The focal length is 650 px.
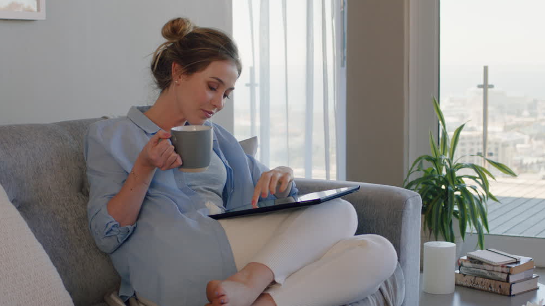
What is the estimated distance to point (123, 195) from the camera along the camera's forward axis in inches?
62.4

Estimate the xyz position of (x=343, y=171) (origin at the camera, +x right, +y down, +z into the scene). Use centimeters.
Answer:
(43, 11, 391)

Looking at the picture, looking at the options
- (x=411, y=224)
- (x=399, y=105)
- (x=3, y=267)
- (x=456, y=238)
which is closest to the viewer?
(x=3, y=267)

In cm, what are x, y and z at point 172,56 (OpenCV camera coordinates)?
(-28, -27, 185)

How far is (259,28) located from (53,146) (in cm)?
170

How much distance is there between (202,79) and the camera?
180cm

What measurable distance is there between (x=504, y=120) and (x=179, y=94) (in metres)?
2.42

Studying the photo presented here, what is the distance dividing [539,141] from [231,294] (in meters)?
2.69

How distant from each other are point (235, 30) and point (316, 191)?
127 cm

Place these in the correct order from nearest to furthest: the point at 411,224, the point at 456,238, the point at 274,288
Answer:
the point at 274,288
the point at 411,224
the point at 456,238

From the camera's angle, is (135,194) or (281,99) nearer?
(135,194)

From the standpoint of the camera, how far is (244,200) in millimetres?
1976

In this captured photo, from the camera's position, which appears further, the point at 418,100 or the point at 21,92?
the point at 418,100

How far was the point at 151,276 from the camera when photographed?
157 centimetres

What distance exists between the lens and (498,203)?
3736 millimetres

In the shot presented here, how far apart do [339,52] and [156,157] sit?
7.90 feet

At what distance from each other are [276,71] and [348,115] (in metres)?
0.74

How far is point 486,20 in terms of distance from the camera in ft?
12.0

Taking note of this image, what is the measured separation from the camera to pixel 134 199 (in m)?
1.59

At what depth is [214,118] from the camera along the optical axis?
112 inches

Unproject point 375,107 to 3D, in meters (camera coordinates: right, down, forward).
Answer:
(0.60, -0.27, 3.78)

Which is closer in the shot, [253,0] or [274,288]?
[274,288]

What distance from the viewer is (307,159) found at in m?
3.49
